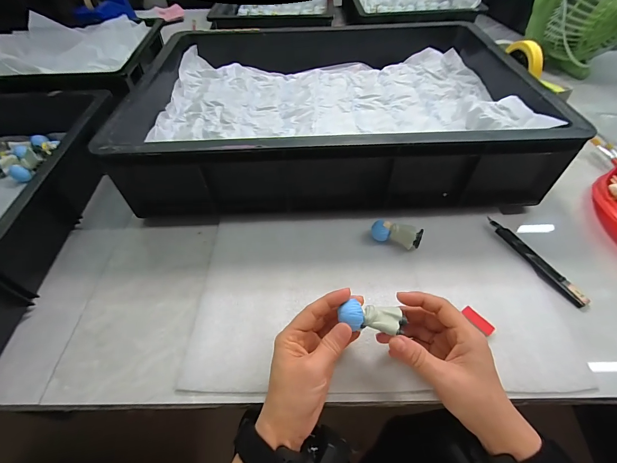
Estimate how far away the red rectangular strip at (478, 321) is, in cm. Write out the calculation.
Edges: (464, 307), (492, 334)
Physical span ≈ 4.2 cm
Apparent span = √((492 − 464)² + (334 − 307)²) = 39 px
Focal length ≈ 300 px
Depth = focal length × physical span ÷ apparent span = 300 × 4.2 ÷ 39 = 32.3 cm
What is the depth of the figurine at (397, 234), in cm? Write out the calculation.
Edges: (371, 227), (421, 240)
Physical span ≈ 6.7 cm
Apparent span = √((421 − 371)² + (240 − 227)²) = 52 px
Depth = focal length × physical span ÷ apparent span = 300 × 6.7 ÷ 52 = 38.7 cm
